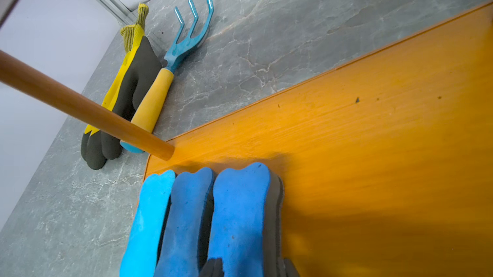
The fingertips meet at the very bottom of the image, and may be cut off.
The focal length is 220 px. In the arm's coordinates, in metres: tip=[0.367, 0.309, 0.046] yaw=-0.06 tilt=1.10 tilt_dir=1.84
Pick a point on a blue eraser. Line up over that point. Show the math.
Blue eraser: at (243, 238)
Going straight down, the gripper lands at: (250, 273)
Offset right in the image ≈ -0.002 m
Offset up in the image ≈ 0.014 m
Image right, in the arm's axes = (cos(yaw), sin(yaw)) = (cos(-0.06), sin(-0.06)) = (0.998, -0.060)
Image up, in the arm's axes = (-sin(yaw), cos(yaw)) = (0.060, 0.998)
Move = offset right × image right + offset up × image up = -0.002 × (0.998, -0.060) + 0.014 × (0.060, 0.998) = (-0.001, 0.014) m
Goal = tip + move = (0.367, 0.309) + (-0.001, 0.014) = (0.366, 0.323) m
Distance to move = √((-0.001)² + 0.014²) = 0.014 m
Lined up before moving (within 0.02 m)? 0.014 < 0.02, so yes
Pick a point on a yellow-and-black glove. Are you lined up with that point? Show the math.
Yellow-and-black glove: at (130, 92)
Going straight down, the gripper lands at: (250, 273)
Offset right in the image ≈ -0.180 m
Offset up in the image ≈ 0.194 m
Image right, in the arm's axes = (cos(yaw), sin(yaw)) = (cos(-0.06), sin(-0.06)) = (0.998, -0.060)
Image up, in the arm's axes = (-sin(yaw), cos(yaw)) = (0.060, 0.998)
Move = offset right × image right + offset up × image up = -0.180 × (0.998, -0.060) + 0.194 × (0.060, 0.998) = (-0.168, 0.204) m
Goal = tip + move = (0.367, 0.309) + (-0.168, 0.204) = (0.199, 0.513) m
Distance to move = √((-0.168)² + 0.204²) = 0.264 m
Lined up (within 0.02 m)? 0.264 ≥ 0.02, so no
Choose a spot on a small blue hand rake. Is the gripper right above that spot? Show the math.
Small blue hand rake: at (189, 31)
Going straight down, the gripper lands at: (250, 273)
Offset right in the image ≈ -0.112 m
Offset up in the image ≈ 0.282 m
Image right, in the arm's axes = (cos(yaw), sin(yaw)) = (cos(-0.06), sin(-0.06)) = (0.998, -0.060)
Image up, in the arm's axes = (-sin(yaw), cos(yaw)) = (0.060, 0.998)
Move = offset right × image right + offset up × image up = -0.112 × (0.998, -0.060) + 0.282 × (0.060, 0.998) = (-0.095, 0.288) m
Goal = tip + move = (0.367, 0.309) + (-0.095, 0.288) = (0.272, 0.597) m
Distance to move = √((-0.095)² + 0.288²) = 0.303 m
Lined up (within 0.02 m)? 0.303 ≥ 0.02, so no
